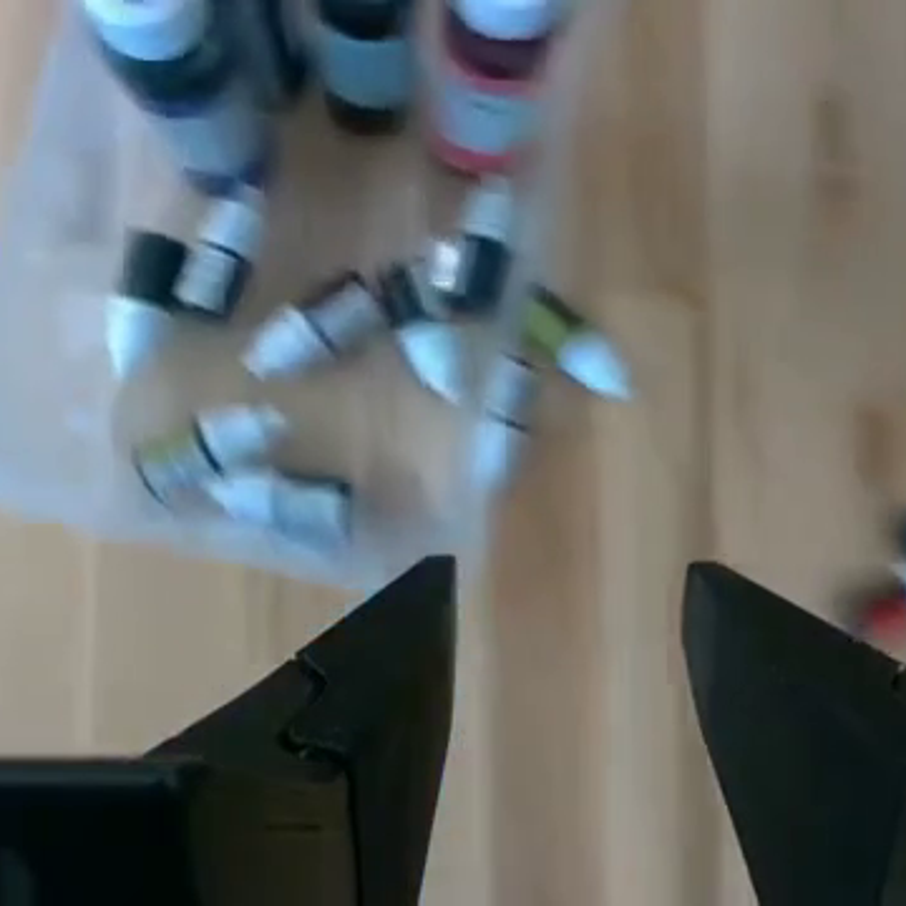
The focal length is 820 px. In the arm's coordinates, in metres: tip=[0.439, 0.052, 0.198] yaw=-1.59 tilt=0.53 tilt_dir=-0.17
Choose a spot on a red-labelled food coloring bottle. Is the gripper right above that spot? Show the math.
Red-labelled food coloring bottle: at (481, 51)
Spot straight below the gripper: (493, 604)
Gap right in the picture ≈ -0.011 m
Gap up in the picture ≈ 0.158 m
Picture right, in the arm's axes = (cos(yaw), sin(yaw)) = (cos(-1.59), sin(-1.59)) = (-0.019, -1.000)
Picture up, in the arm's axes = (-sin(yaw), cos(yaw)) = (1.000, -0.019)
Move = gap right × picture right + gap up × picture up = -0.011 × (-0.019, -1.000) + 0.158 × (1.000, -0.019) = (0.158, 0.008) m
New position = tip + move = (0.439, 0.052) + (0.158, 0.008) = (0.597, 0.060) m
Distance to move = √(0.158² + 0.008²) = 0.158 m
Lined up (within 0.02 m)? 0.158 ≥ 0.02, so no
